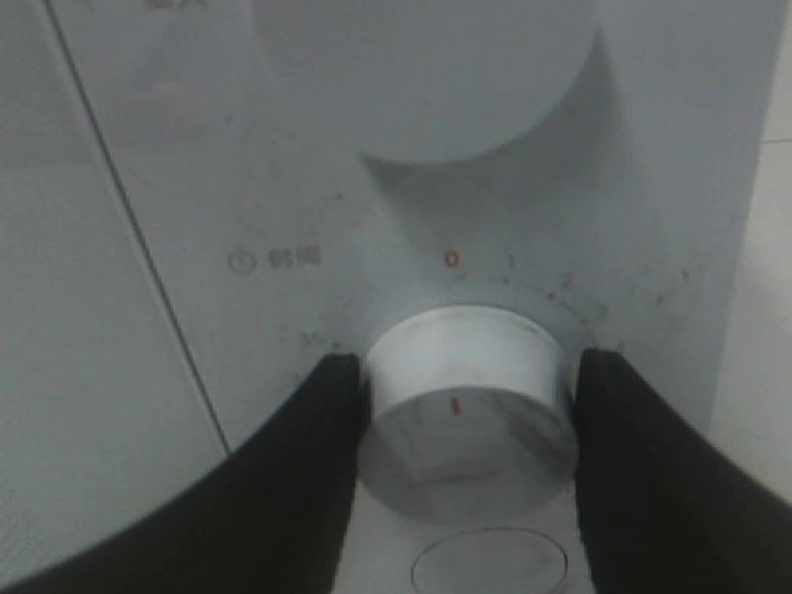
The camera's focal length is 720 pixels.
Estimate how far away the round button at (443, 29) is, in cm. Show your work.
Physical span ≈ 3.6 cm
Opposite edges: (254, 29), (594, 29)
Span in the image = 594 − 254 = 340 px
Depth = focal length × physical span / span in the image = 720 × 3.6 / 340 = 7.6 cm
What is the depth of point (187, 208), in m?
0.107
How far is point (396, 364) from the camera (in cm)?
11.6
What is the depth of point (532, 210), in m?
0.110
